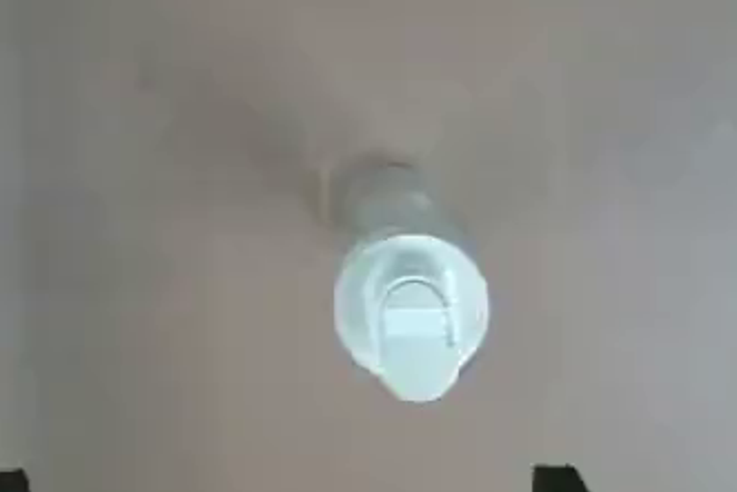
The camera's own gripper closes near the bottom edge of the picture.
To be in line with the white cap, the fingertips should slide 0.03 m to the right.
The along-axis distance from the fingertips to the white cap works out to 0.15 m.
